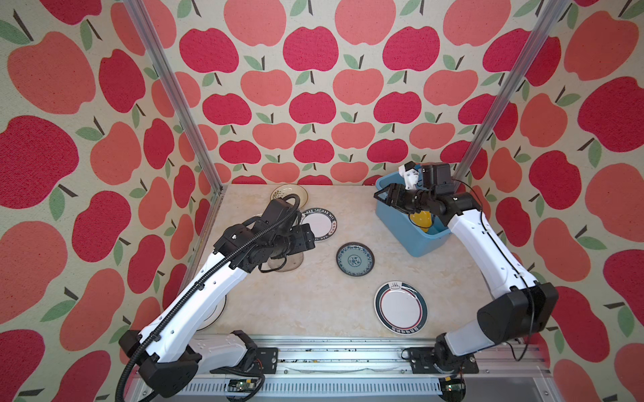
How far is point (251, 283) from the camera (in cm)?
91.5
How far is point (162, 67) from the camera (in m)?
0.815
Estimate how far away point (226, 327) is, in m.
0.821
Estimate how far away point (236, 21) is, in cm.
76.1
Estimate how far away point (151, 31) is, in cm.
75.4
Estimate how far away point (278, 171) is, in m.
1.198
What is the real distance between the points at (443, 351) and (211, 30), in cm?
116.9
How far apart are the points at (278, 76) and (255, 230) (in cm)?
65.0
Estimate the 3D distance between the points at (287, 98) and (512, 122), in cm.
82.7
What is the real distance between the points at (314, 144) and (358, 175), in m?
0.279
